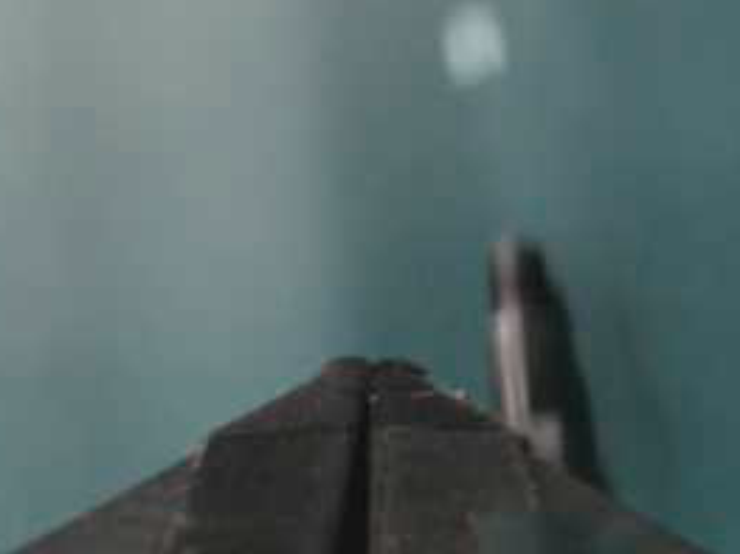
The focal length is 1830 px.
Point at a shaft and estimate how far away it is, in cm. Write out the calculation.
Pixel: (521, 341)
Opposite edges: (490, 353), (564, 350)
Size in the image = sqrt((564 - 490)**2 + (353 - 350)**2) = 74 px
Physical size ~ 1.4 cm
Depth = focal length * physical size / size in the image = 1830 * 1.4 / 74 = 34.6 cm
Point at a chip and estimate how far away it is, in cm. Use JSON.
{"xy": [474, 40], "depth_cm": 36.8}
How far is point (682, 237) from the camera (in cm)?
34.7
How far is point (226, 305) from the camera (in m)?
0.354
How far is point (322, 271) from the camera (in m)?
0.354
